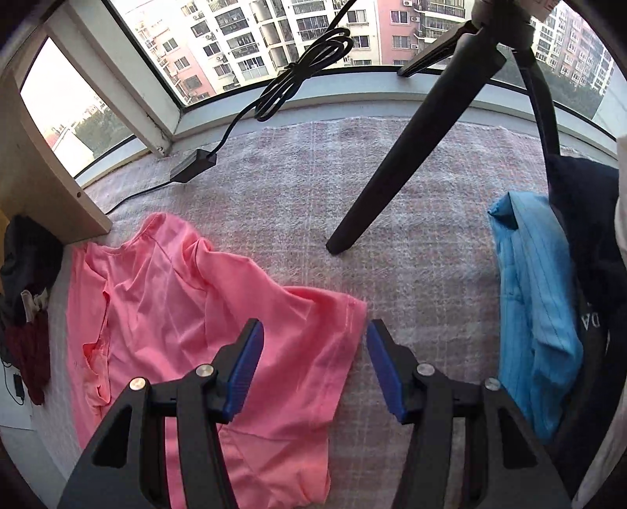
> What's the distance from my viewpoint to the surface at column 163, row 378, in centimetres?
The camera is 16.3 cm from the surface at column 163, row 378.
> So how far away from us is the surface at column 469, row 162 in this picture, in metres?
Roughly 0.177 m from the viewpoint.
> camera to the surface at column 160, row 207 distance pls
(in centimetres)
Close to 23.5 cm.
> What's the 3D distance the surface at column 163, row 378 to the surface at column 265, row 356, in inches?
4.3 in or so.
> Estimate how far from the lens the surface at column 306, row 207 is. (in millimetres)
The camera is 192 mm from the surface at column 306, row 207.
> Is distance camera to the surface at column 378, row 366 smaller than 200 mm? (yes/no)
yes
